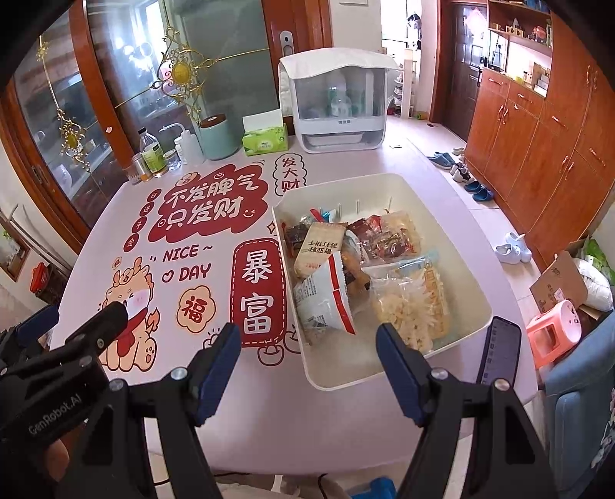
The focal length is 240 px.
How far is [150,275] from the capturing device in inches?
16.69

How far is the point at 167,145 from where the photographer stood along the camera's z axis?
0.653 m

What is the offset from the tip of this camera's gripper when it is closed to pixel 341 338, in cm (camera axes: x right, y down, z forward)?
(4.5, 6.9, 19.0)

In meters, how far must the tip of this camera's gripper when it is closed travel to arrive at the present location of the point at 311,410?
0.209

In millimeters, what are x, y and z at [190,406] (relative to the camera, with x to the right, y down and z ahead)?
(-41, 50, 64)

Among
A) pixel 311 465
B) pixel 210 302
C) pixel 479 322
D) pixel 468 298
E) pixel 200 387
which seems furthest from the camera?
pixel 210 302

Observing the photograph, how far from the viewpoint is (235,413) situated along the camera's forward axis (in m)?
0.268

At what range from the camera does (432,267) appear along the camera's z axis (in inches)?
11.94

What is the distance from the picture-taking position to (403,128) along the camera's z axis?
2.306m

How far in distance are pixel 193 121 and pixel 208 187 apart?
0.318 m

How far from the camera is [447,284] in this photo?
31.4 cm

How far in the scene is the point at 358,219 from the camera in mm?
429

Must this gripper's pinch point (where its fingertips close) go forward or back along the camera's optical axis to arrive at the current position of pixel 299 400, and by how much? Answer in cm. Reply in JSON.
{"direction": "forward", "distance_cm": 14.7}

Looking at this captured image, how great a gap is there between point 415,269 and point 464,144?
9.336 feet

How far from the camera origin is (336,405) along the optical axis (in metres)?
0.268

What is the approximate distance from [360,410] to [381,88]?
2.254 feet

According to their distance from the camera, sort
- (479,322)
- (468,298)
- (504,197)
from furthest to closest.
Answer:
(504,197), (468,298), (479,322)

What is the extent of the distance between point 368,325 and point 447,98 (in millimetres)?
3370

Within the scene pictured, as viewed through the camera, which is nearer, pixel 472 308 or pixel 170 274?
pixel 472 308

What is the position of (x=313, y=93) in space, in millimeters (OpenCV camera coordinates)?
(12, -429, 478)

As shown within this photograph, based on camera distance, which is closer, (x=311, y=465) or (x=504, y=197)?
(x=311, y=465)

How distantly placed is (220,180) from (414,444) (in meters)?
0.718

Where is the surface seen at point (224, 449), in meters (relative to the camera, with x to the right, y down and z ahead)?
(-0.117, 0.257, 0.235)

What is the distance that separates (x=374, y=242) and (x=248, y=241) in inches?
9.37

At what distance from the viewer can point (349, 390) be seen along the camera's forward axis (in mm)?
278

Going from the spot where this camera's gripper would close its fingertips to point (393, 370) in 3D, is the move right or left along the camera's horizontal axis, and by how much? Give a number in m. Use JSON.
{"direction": "right", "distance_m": 0.037}

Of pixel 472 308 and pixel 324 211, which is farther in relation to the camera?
pixel 324 211
